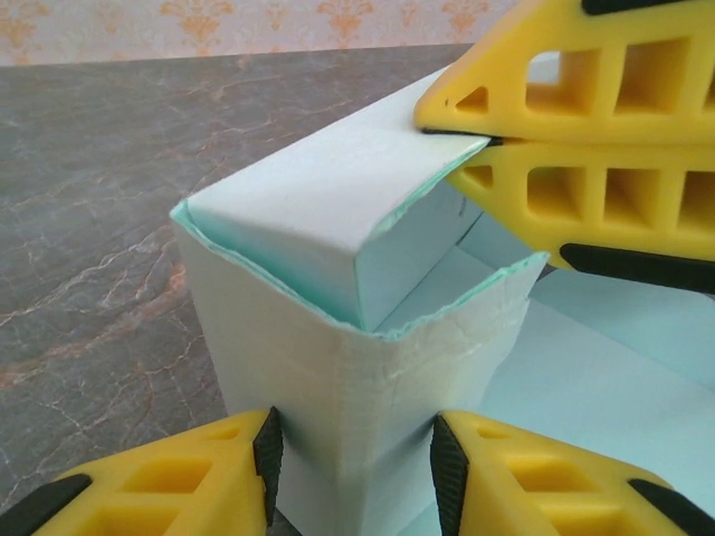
[INFO] nearer the camera, the spot at pixel (513, 362) or the spot at pixel (422, 394): The spot at pixel (422, 394)
[INFO] foreground pick, the spot at pixel (589, 261) vs the spot at pixel (260, 89): The spot at pixel (589, 261)
[INFO] closer to viewer the spot at pixel (556, 221) vs the spot at pixel (212, 162): The spot at pixel (556, 221)
[INFO] the spot at pixel (282, 407) depth from viewpoint: 87 millimetres
[INFO] estimated 3D distance, the spot at pixel (282, 407) to the spot at pixel (556, 221): 64 millimetres
